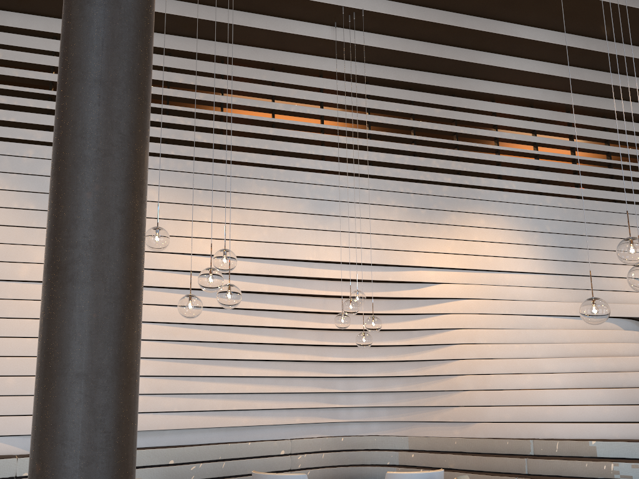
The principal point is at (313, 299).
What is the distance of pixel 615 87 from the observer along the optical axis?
7.36 m

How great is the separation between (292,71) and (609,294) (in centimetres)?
492

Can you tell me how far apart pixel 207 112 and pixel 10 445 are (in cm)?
391

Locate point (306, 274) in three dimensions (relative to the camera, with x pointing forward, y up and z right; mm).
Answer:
(6111, 270, -71)

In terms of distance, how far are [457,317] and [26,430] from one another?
15.4 ft

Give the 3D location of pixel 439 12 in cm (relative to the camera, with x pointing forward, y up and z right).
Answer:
(632, 329, 145)

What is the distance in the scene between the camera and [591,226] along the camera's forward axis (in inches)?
285

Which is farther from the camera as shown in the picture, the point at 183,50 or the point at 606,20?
the point at 606,20

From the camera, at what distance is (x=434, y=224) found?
660cm

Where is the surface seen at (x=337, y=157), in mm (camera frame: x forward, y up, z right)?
(6444, 1658, 290)

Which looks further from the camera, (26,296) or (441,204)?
(441,204)

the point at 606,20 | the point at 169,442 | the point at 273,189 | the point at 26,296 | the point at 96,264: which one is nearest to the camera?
the point at 96,264

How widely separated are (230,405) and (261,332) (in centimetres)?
85

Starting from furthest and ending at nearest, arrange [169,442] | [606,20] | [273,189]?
[606,20] → [273,189] → [169,442]

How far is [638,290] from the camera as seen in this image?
314 cm

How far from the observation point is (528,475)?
576 cm

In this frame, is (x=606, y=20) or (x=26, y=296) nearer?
(x=26, y=296)

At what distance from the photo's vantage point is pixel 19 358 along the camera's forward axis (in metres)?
5.13

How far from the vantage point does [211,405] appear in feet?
19.2

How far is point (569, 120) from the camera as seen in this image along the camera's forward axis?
7.53 meters

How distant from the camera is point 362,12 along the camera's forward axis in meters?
6.12

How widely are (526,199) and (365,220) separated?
226 cm

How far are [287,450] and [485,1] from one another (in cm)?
560
